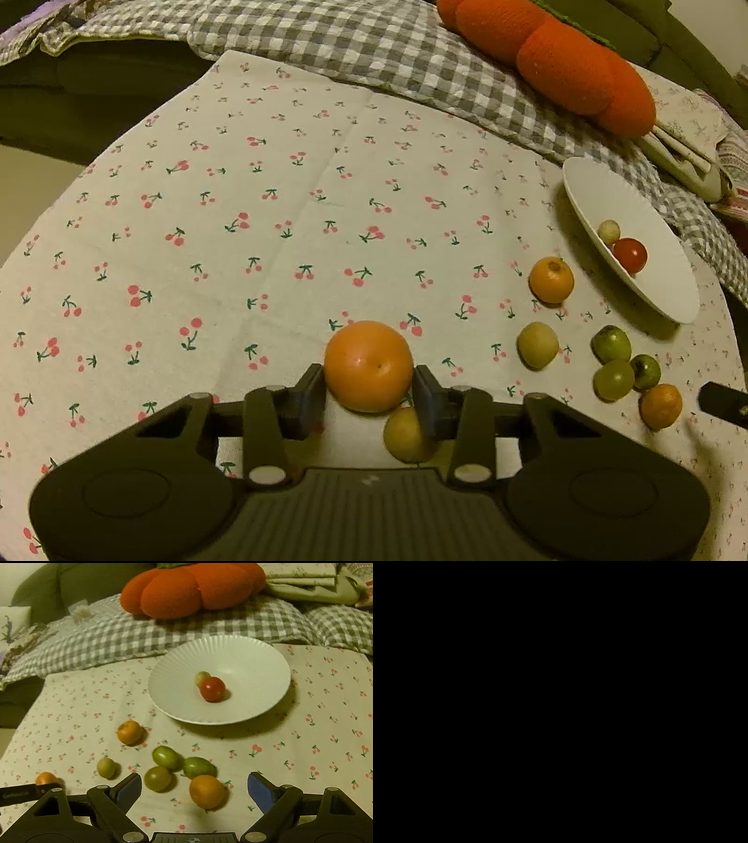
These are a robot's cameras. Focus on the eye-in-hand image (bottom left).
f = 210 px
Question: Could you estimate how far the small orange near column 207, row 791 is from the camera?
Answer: about 19.8 cm

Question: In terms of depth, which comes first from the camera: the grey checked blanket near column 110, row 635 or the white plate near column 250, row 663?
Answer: the white plate

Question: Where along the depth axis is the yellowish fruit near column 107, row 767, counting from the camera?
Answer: about 24.9 cm

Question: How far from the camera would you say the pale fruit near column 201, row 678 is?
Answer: about 31.5 cm

